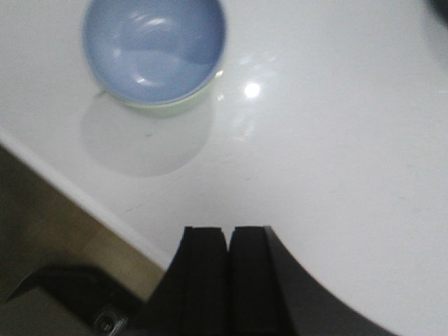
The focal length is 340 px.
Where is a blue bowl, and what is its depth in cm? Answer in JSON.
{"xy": [154, 47], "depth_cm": 39.7}
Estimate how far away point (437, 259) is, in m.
0.334
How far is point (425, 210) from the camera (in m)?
0.351
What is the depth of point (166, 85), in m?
0.387
